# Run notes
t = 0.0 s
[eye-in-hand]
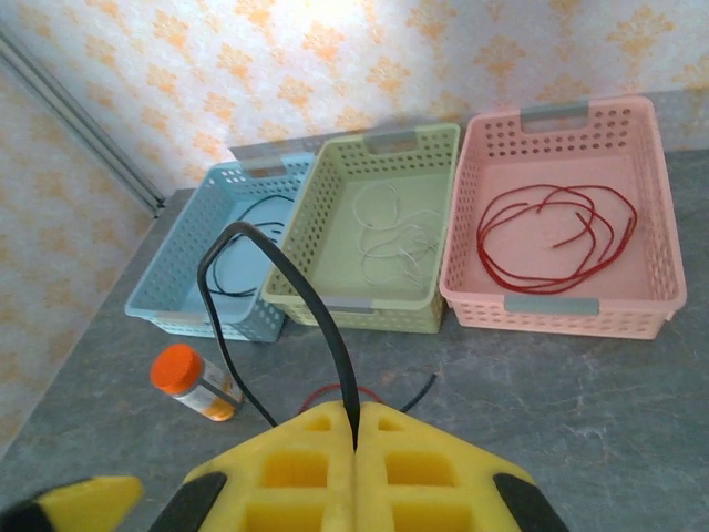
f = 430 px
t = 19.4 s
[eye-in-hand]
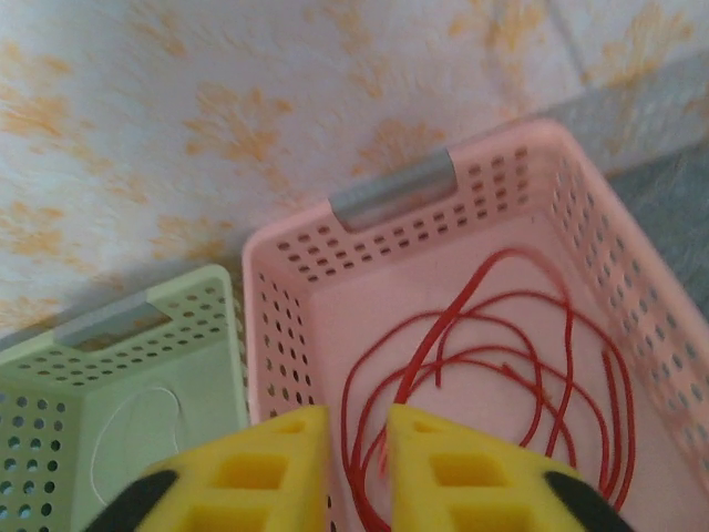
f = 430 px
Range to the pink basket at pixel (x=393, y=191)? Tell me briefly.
Roughly 10.8 inches.
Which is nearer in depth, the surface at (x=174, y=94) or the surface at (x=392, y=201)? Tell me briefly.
Going with the surface at (x=174, y=94).
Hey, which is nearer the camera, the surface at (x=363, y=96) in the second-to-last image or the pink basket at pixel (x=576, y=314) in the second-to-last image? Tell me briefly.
The pink basket at pixel (x=576, y=314) in the second-to-last image.
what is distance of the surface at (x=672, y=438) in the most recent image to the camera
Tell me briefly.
Looks like 8.9 inches.
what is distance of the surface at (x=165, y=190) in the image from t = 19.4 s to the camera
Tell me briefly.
9.5 inches or so.
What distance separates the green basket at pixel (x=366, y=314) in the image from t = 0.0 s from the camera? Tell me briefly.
19.2 inches.
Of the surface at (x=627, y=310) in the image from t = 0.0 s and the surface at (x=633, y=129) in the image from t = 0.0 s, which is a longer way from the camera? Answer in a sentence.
The surface at (x=633, y=129) in the image from t = 0.0 s is deeper.
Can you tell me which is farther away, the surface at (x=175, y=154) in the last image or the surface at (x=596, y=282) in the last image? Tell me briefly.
Probably the surface at (x=596, y=282) in the last image.
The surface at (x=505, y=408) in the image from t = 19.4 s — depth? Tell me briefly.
10.4 inches from the camera.
